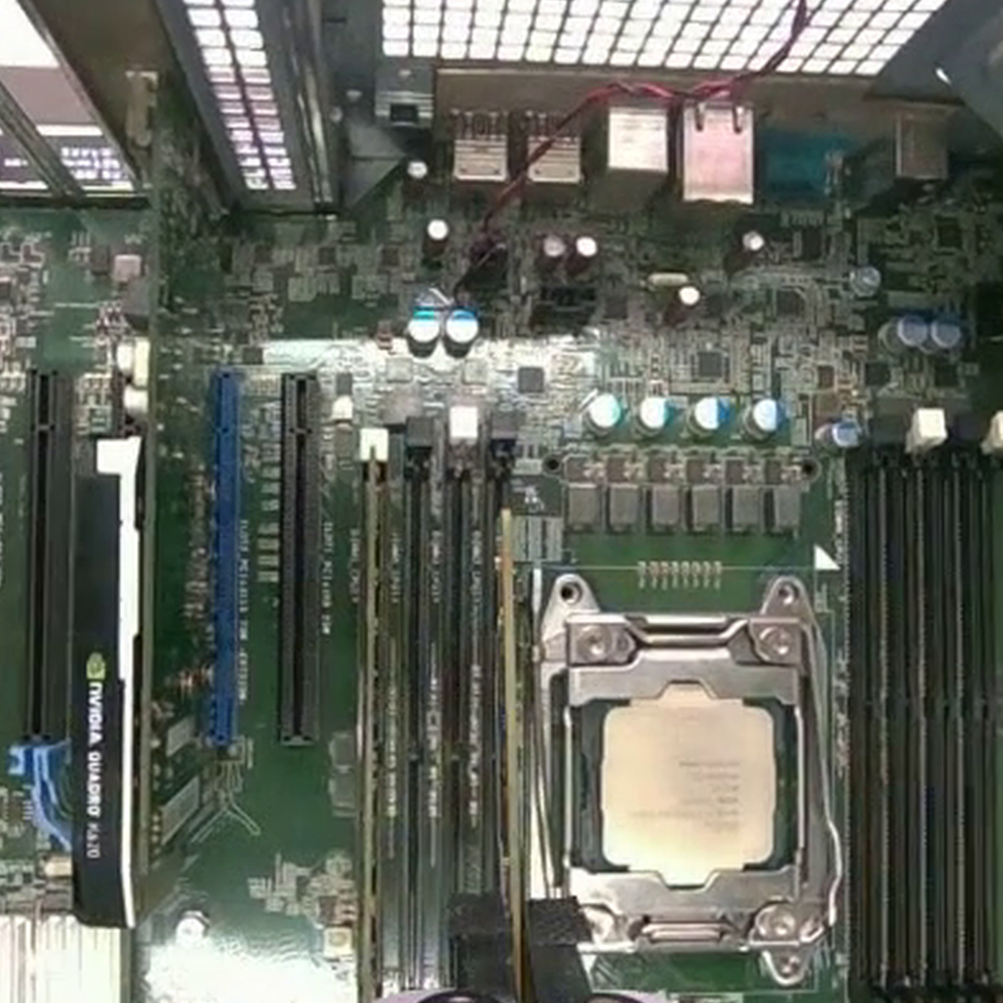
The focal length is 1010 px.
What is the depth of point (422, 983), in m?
0.245
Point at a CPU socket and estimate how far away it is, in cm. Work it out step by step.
Location: (685, 807)
Edge pixels: (683, 949), (687, 615)
Size in the image = √((687 − 683)² + (949 − 615)²) = 334 px
Physical size ≈ 8.3 cm
Depth = focal length × physical size ÷ size in the image = 1010 × 8.3 ÷ 334 = 25.1 cm
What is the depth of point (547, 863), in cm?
24.9
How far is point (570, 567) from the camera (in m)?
0.255
